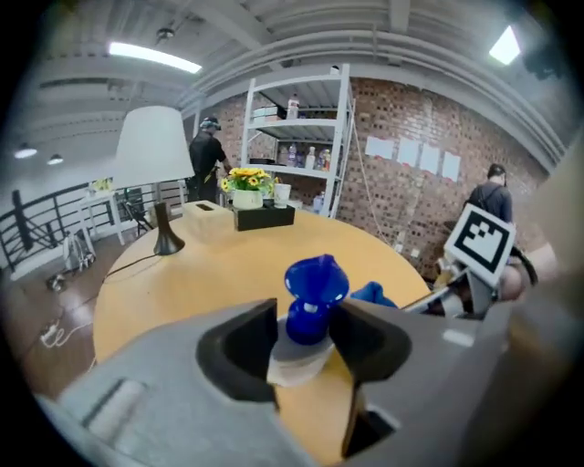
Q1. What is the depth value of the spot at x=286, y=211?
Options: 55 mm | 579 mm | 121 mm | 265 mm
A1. 579 mm

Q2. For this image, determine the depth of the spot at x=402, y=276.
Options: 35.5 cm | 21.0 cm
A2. 35.5 cm

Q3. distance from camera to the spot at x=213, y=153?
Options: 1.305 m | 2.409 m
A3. 1.305 m

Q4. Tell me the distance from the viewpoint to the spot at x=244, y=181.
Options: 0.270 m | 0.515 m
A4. 0.515 m

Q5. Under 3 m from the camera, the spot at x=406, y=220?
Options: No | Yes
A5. Yes

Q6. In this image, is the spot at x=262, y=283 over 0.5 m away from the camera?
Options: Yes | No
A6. No

